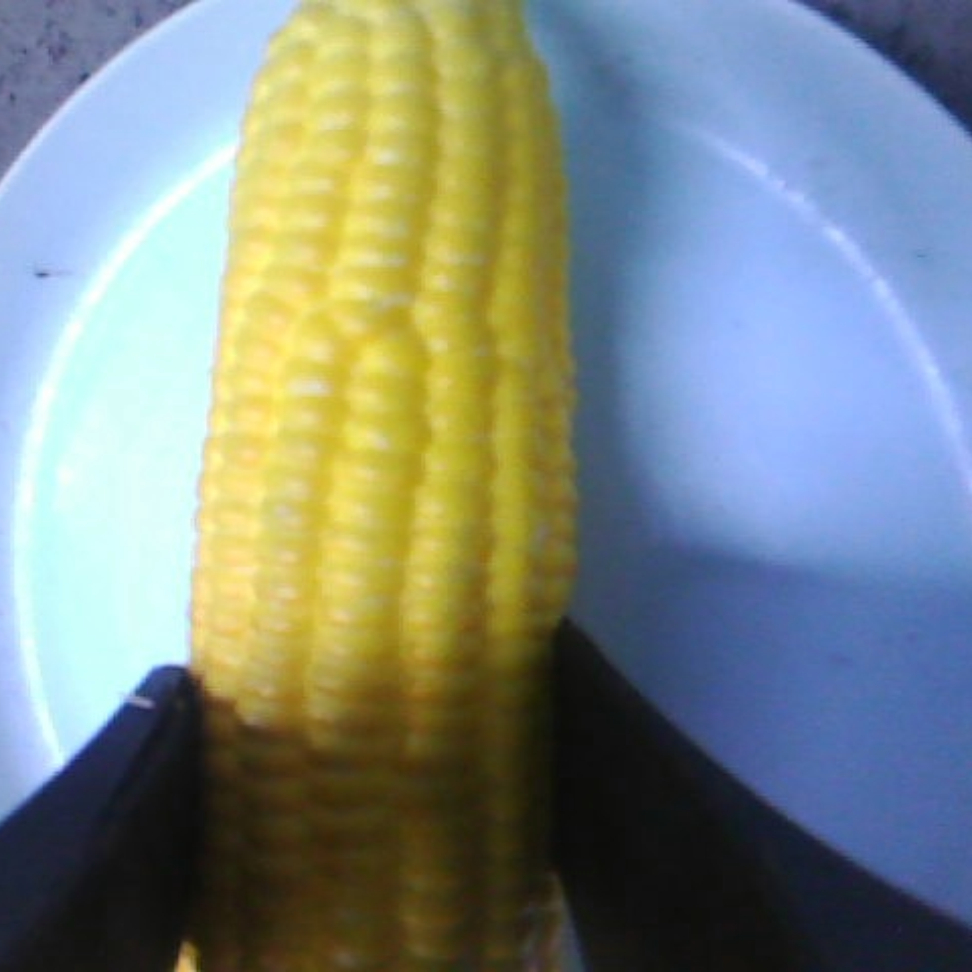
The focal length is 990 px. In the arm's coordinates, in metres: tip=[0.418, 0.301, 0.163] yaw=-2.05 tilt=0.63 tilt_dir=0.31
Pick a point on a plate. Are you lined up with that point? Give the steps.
Plate: pixel (772, 365)
Going straight down, the gripper lands at: (386, 736)
Offset right in the image: about 0.041 m
Offset up in the image: about 0.045 m
Image right, in the arm's axes = (cos(yaw), sin(yaw)) = (cos(-2.05), sin(-2.05)) = (-0.461, -0.887)
Image up, in the arm's axes = (-sin(yaw), cos(yaw)) = (0.887, -0.461)
Move = offset right * image right + offset up * image up = 0.041 * (-0.461, -0.887) + 0.045 * (0.887, -0.461) = (0.021, -0.057) m
Target = tip + move = (0.418, 0.301) + (0.021, -0.057) = (0.439, 0.244) m
Length of the move = sqrt(0.021^2 + (-0.057)^2) = 0.061 m
Lined up (within 0.02 m)? 0.061 >= 0.02, so no
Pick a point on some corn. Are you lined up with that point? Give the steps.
Corn: pixel (387, 466)
Going straight down, the gripper lands at: (386, 736)
Offset right in the image: about 0.009 m
Offset up in the image: about 0.031 m
Image right, in the arm's axes = (cos(yaw), sin(yaw)) = (cos(-2.05), sin(-2.05)) = (-0.461, -0.887)
Image up, in the arm's axes = (-sin(yaw), cos(yaw)) = (0.887, -0.461)
Move = offset right * image right + offset up * image up = 0.009 * (-0.461, -0.887) + 0.031 * (0.887, -0.461) = (0.023, -0.022) m
Target = tip + move = (0.418, 0.301) + (0.023, -0.022) = (0.441, 0.279) m
Length of the move = sqrt(0.023^2 + (-0.022)^2) = 0.032 m
Lined up (within 0.02 m)? 0.032 >= 0.02, so no
